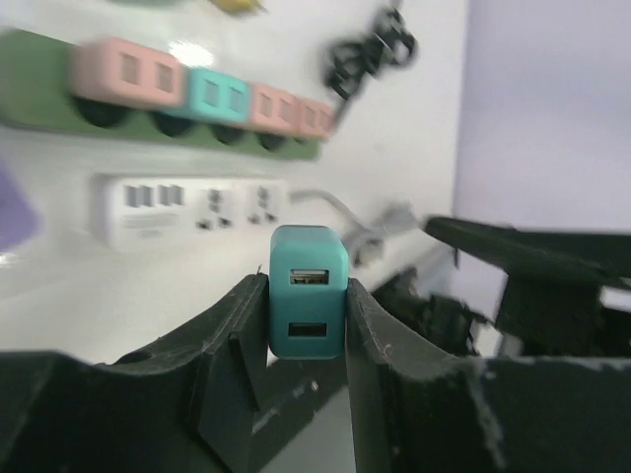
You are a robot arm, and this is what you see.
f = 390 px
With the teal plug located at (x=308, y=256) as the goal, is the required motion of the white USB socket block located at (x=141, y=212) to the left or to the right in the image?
Right.

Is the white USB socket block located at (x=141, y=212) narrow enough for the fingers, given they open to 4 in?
Yes.

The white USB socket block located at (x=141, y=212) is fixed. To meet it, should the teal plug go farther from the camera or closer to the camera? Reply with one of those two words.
Farther.

